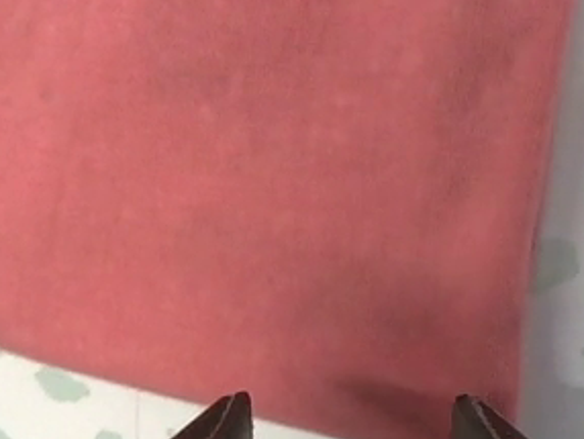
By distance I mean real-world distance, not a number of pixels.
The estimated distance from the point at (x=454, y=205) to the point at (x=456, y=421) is 4.0 cm.
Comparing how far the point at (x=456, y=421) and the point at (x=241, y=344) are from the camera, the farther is the point at (x=241, y=344).
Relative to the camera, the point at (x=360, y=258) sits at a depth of 15.6 cm.
